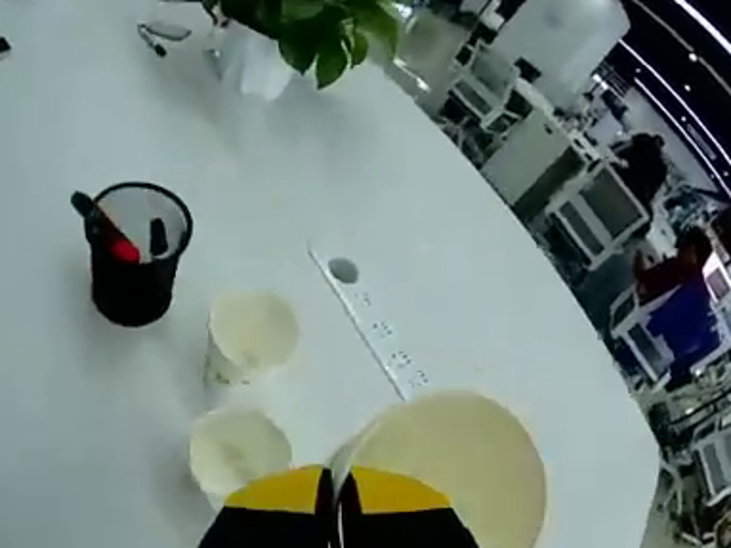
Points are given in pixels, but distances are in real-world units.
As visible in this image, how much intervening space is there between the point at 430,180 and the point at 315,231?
0.366 m

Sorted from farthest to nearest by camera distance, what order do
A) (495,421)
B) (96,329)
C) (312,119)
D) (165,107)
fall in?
(312,119)
(165,107)
(96,329)
(495,421)

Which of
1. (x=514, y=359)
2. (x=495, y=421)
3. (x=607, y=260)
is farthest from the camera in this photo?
(x=607, y=260)

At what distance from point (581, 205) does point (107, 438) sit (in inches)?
103.79

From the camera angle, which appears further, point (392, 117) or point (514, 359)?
point (392, 117)

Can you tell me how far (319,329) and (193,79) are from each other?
19.71 inches

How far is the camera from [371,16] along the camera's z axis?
1.690 ft

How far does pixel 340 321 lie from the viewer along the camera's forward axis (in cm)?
45.1

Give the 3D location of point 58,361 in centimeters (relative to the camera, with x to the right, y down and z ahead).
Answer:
(-25.4, 7.3, 25.7)

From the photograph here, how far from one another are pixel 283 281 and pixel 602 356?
2.428 feet

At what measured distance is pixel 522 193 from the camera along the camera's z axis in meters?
2.943

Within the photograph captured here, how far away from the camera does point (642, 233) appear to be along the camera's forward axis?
7.357 feet

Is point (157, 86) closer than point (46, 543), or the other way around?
point (46, 543)

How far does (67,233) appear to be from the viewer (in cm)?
32.4

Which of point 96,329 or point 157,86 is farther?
point 157,86

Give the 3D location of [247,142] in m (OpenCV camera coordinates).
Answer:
(-0.173, -0.199, 0.560)

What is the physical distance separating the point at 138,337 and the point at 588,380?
76.5 cm

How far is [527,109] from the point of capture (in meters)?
2.744

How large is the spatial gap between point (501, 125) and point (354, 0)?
8.988 feet

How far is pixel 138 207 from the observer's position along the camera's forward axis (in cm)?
29.2

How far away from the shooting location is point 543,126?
8.918 ft

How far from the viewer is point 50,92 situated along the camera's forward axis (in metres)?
0.410

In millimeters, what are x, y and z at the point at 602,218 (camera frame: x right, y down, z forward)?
(1500, -354, 2206)
